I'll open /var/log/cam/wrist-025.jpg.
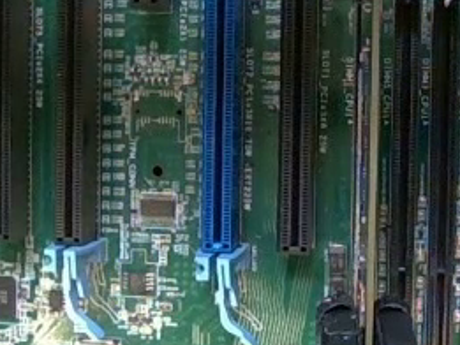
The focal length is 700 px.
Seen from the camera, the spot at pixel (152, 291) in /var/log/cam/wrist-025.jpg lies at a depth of 201 millimeters.
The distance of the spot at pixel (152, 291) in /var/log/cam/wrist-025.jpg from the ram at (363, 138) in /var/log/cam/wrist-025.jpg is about 74 millimeters.
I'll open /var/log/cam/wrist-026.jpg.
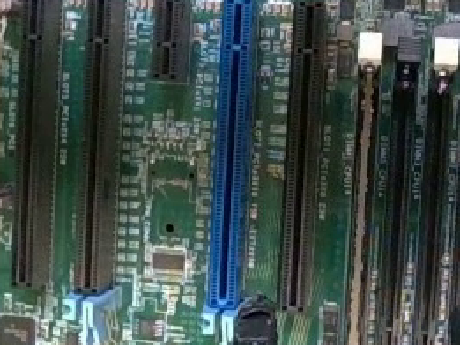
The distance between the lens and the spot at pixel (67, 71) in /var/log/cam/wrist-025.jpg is 195 millimeters.
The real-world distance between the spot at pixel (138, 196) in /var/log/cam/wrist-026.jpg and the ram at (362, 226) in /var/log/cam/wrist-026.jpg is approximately 69 millimeters.
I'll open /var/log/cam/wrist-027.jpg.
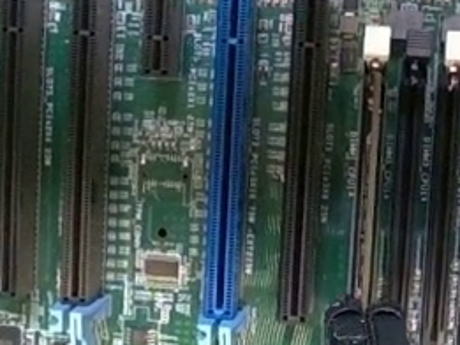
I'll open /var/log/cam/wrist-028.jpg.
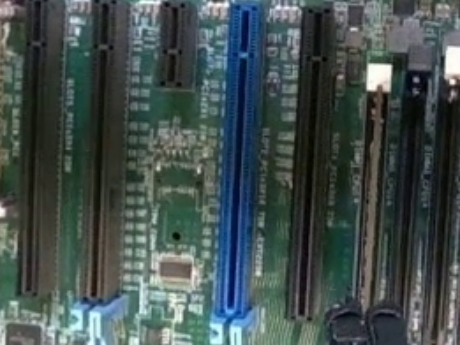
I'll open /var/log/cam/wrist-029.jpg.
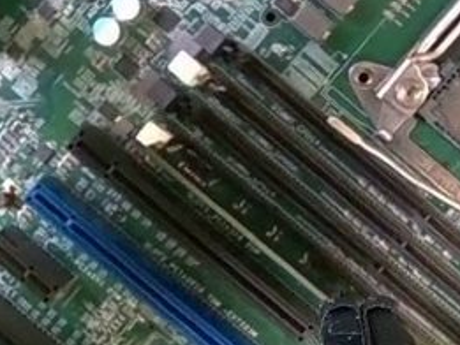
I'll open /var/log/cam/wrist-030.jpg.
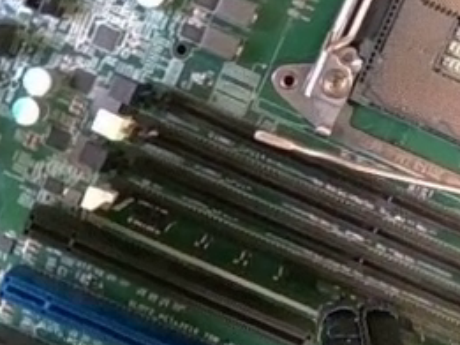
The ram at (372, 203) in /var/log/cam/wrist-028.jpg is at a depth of 199 millimeters.
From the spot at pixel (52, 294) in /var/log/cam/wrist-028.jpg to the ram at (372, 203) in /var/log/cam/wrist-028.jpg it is 104 millimeters.
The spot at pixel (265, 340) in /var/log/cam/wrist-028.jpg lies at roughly 213 millimeters from the camera.
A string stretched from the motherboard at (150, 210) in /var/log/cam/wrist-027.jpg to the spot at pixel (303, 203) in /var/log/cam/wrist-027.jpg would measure 46 millimeters.
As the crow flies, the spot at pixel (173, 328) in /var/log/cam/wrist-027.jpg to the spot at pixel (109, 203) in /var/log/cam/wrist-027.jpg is 41 millimeters.
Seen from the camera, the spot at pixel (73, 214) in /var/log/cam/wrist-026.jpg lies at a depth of 221 millimeters.
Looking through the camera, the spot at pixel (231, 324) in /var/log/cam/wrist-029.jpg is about 219 millimeters away.
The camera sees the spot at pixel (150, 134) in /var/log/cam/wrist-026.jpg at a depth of 216 millimeters.
